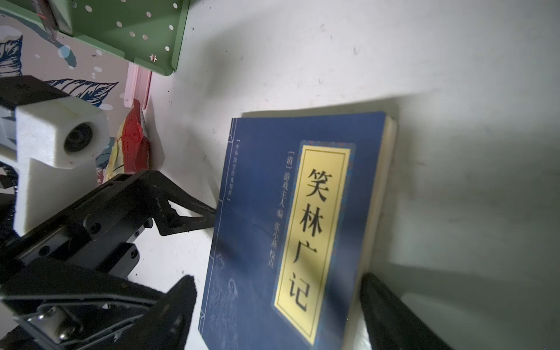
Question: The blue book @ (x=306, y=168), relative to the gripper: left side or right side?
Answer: right

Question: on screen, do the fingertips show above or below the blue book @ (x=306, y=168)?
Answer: below

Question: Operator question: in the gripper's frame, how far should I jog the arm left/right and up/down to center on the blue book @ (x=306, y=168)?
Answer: right by 1.4 cm, then up by 4.4 cm

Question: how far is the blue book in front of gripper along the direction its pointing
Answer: 3.0 cm

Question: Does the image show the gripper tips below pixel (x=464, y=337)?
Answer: no

